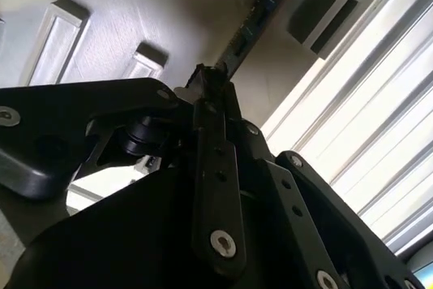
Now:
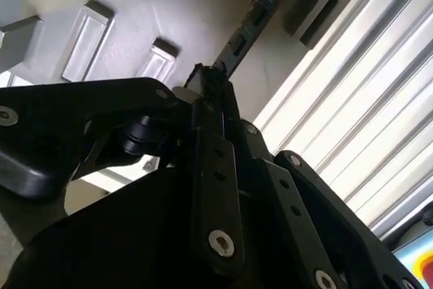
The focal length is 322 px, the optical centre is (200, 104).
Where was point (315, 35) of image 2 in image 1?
[329, 41]
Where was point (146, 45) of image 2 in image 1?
[128, 52]
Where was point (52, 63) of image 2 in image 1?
[16, 71]
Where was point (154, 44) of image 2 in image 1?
[137, 50]
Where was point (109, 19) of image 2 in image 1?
[82, 21]
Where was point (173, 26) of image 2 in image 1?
[160, 29]
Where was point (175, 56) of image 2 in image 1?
[162, 65]
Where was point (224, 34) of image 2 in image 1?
[220, 39]
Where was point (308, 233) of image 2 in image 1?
on the gripper
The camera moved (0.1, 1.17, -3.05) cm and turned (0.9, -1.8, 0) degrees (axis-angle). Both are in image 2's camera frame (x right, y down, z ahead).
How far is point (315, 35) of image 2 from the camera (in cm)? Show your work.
Same point in image 1: (329, 41)
Lens distortion: small
With the camera's turn undone = (329, 41) rotated by (-0.9, 1.8, 0) degrees = (340, 45)
Shift in x = 340 - 315 = 25 px
Pixels from centre = 340 - 200 = 140 px
Depth = (focal length × move right - pixels from centre × move ahead) / shift = (322 × 0.1 - 140 × (-3.05)) / 25 = (32.2 - (-427)) / 25 = 459.2 / 25 = 18.4 cm
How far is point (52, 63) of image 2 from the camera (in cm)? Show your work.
Same point in image 1: (16, 71)
Lens distortion: small
With the camera's turn undone = (16, 71) rotated by (-0.9, 1.8, 0) degrees = (29, 77)
Shift in x = 29 - 52 = -23 px
Pixels from centre = 29 - 200 = -171 px
Depth = (focal length × move right - pixels from centre × move ahead) / shift = (322 × 0.1 - (-171) × (-3.05)) / (-23) = (32.2 - 521.55) / (-23) = -489.35 / (-23) = 21.3 cm
